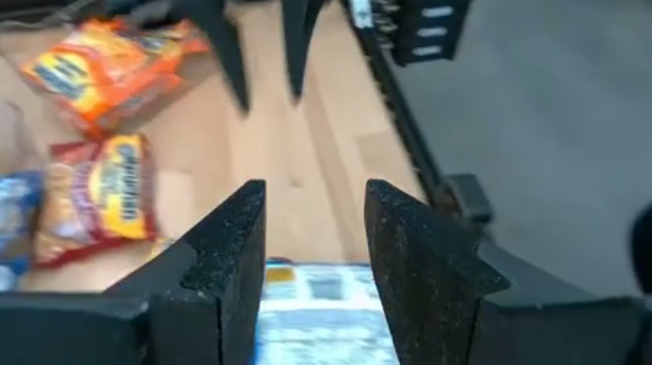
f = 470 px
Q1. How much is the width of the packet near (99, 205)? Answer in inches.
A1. 4.1 inches

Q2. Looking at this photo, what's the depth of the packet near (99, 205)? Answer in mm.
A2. 448 millimetres

